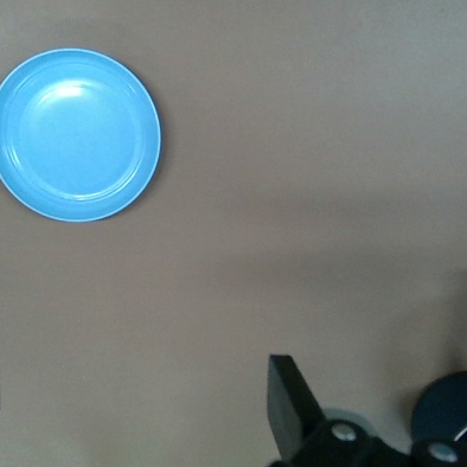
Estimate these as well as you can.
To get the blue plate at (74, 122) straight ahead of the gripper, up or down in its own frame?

up

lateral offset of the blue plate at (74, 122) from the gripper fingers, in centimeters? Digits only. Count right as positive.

-9.6

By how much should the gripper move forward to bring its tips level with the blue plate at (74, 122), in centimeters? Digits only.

39.1

